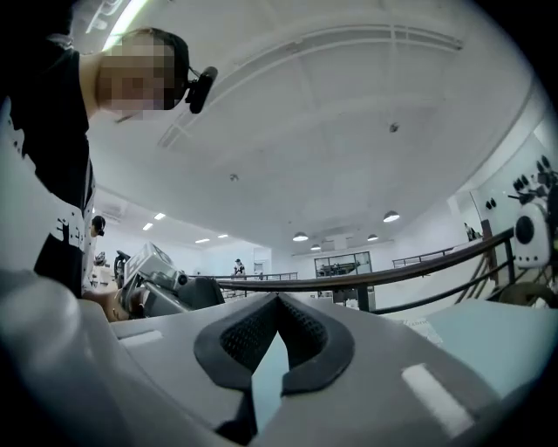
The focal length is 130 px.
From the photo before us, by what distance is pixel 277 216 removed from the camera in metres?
5.257

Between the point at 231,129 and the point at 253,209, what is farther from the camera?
the point at 253,209

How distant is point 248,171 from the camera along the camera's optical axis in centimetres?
321.2

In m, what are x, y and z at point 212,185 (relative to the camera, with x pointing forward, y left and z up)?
(3.183, 1.750, 1.077)

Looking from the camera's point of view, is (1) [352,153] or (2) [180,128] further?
(1) [352,153]

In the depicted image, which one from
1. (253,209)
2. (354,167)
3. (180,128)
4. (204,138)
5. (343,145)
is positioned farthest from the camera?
(253,209)

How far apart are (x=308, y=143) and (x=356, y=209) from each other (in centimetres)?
377.4

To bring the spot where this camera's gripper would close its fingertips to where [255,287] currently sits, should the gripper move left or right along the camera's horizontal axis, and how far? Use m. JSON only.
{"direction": "left", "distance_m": 0.168}

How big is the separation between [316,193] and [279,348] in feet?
13.986

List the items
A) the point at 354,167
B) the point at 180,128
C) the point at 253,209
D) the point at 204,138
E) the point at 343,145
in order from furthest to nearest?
the point at 253,209
the point at 354,167
the point at 343,145
the point at 204,138
the point at 180,128

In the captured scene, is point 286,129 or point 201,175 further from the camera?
point 201,175

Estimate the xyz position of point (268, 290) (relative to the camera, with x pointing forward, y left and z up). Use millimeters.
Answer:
(878, 67, -456)

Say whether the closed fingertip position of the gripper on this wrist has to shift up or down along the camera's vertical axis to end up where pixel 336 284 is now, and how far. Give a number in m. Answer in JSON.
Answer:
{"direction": "down", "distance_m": 0.292}

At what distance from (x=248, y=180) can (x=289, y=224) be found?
290.6cm

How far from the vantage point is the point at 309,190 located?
4.053 m

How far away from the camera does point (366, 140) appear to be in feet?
7.766

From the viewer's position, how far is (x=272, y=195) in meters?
4.186

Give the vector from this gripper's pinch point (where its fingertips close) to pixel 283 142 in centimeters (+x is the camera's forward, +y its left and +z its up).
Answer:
(243.8, -12.4, 184.7)

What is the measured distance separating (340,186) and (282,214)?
7.739ft

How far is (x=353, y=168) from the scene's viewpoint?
319.7 centimetres

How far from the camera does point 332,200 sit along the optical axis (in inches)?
177.88

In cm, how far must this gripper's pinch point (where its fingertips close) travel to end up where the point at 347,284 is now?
76.4

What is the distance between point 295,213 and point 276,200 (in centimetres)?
113.0

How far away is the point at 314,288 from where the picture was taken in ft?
2.495

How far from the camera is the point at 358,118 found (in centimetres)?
191.5

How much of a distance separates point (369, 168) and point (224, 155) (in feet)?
12.646

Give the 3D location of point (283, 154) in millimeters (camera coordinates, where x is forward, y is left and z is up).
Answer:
(2817, -126, 1671)
